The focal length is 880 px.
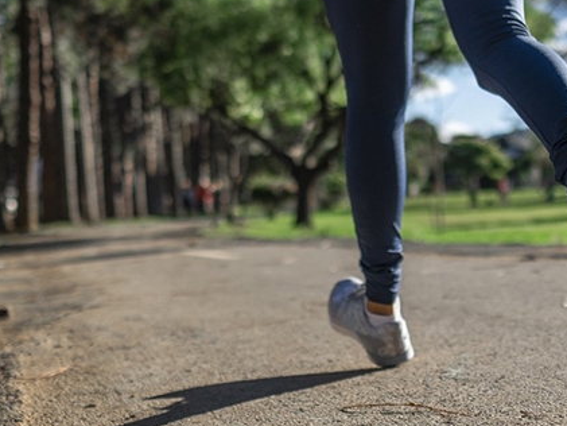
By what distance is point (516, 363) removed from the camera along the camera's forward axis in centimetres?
244

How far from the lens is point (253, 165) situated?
6688cm

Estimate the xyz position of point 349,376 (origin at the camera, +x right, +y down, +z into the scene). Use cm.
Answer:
(19, 48, 253)

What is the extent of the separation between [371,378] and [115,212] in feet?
133

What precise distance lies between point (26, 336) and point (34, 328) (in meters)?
0.34

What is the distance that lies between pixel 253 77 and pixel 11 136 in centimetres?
2676

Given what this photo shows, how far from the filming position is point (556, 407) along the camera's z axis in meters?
1.90

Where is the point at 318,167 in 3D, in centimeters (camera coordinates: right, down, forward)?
(105, -133, 2600)

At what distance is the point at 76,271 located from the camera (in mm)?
9917

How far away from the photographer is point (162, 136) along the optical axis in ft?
170

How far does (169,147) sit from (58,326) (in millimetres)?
45339

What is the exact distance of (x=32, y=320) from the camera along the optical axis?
198 inches

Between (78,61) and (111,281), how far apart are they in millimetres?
31875

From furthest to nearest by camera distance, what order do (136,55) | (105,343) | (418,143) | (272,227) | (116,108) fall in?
(116,108)
(418,143)
(136,55)
(272,227)
(105,343)

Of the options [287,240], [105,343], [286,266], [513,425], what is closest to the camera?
[513,425]

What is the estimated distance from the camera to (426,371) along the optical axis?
248 centimetres

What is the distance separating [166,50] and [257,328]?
75.1ft

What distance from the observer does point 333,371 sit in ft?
8.69

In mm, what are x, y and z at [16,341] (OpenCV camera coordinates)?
(-1199, 584, 4056)

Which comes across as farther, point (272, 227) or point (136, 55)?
point (136, 55)

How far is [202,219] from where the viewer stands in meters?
40.1

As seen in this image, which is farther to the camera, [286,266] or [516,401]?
[286,266]

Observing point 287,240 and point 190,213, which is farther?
point 190,213
